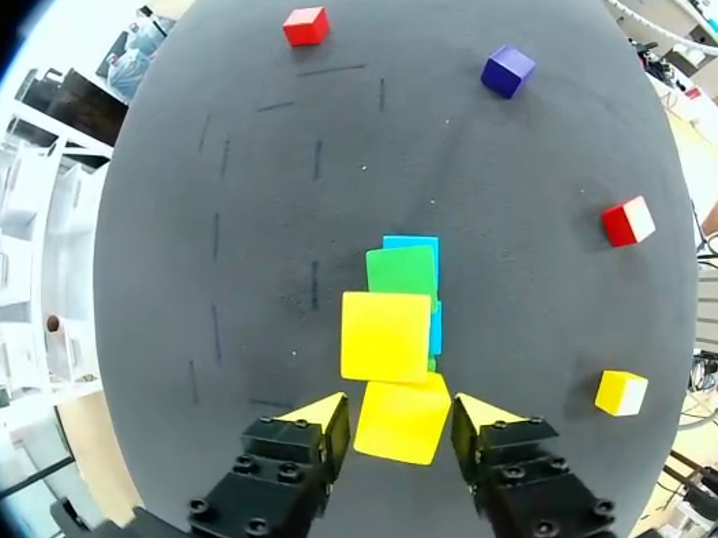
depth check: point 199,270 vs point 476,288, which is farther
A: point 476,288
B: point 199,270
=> B
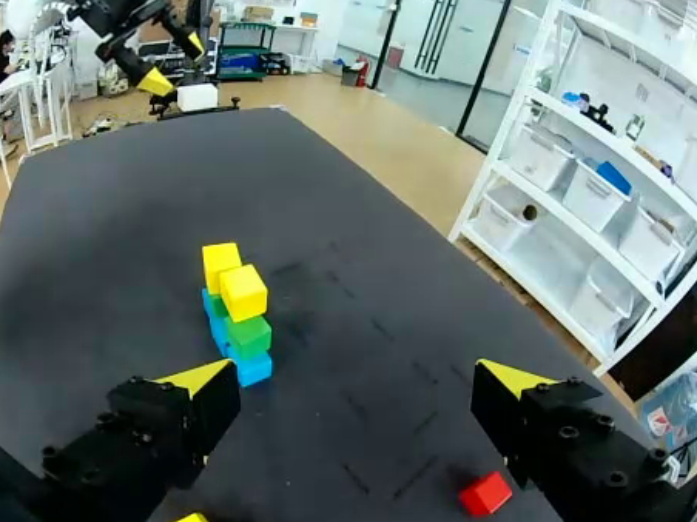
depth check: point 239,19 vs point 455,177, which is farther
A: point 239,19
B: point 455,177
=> A
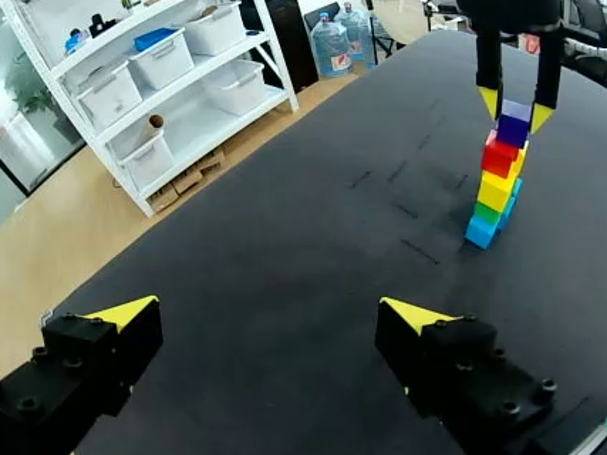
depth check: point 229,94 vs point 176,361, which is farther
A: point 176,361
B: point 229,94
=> B
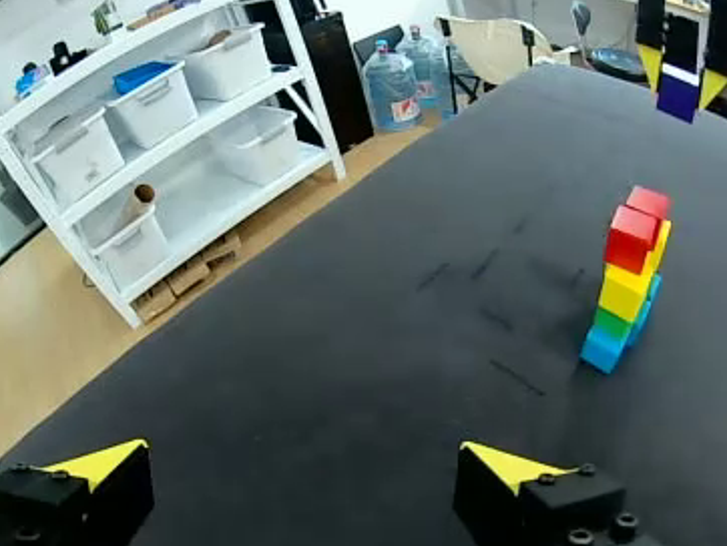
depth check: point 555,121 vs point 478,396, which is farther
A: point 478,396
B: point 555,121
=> B
